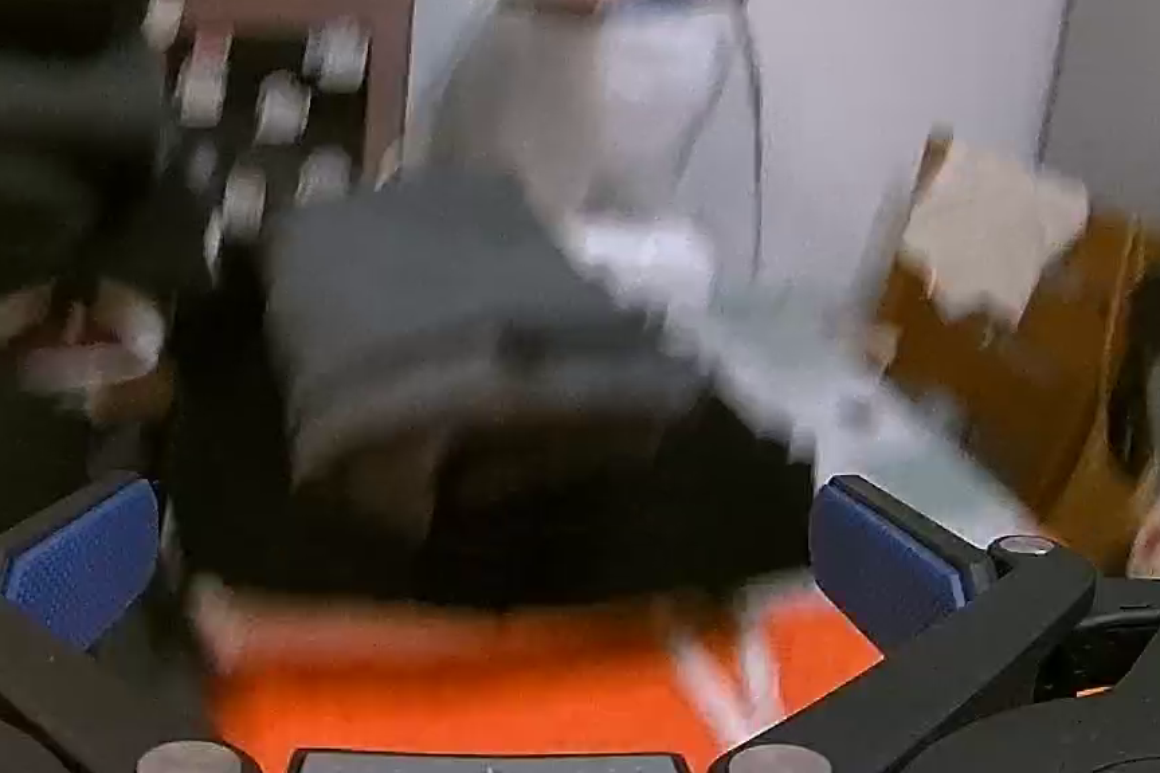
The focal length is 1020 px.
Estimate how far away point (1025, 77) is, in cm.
142.4
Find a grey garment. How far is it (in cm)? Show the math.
Location: (431, 322)
Edges: (285, 393), (611, 299)
Apparent size = √((611 - 285)² + (393 - 299)²) = 339 px
Physical size ≈ 14.3 cm
Depth = focal length × physical size / apparent size = 1020 × 14.3 / 339 = 43.0 cm
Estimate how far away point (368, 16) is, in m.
0.933
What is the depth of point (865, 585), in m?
0.113
